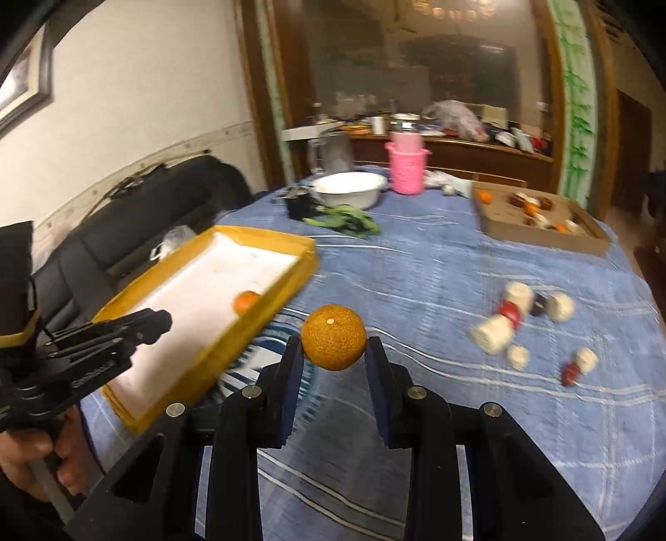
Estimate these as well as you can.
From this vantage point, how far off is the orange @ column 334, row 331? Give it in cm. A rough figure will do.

11 cm

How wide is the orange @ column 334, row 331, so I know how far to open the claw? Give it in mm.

29 mm

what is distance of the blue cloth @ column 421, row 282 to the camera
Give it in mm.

302 mm

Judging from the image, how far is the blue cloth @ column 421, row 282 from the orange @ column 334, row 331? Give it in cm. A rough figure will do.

22 cm

